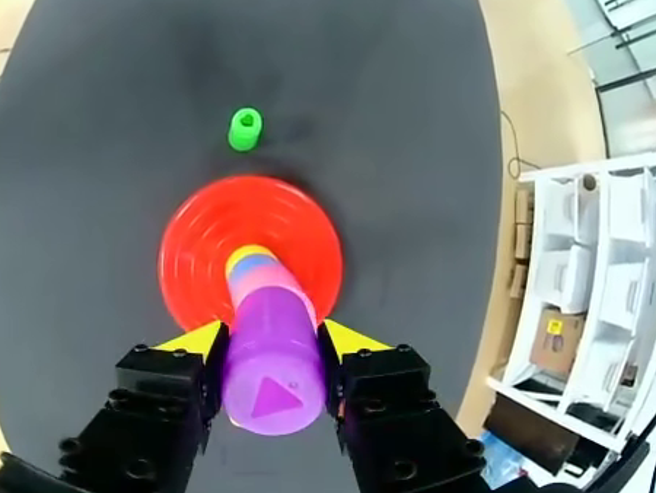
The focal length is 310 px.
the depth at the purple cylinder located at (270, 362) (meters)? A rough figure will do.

0.08 m

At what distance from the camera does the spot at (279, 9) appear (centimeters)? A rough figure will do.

27 cm

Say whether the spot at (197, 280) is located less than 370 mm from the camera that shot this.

yes

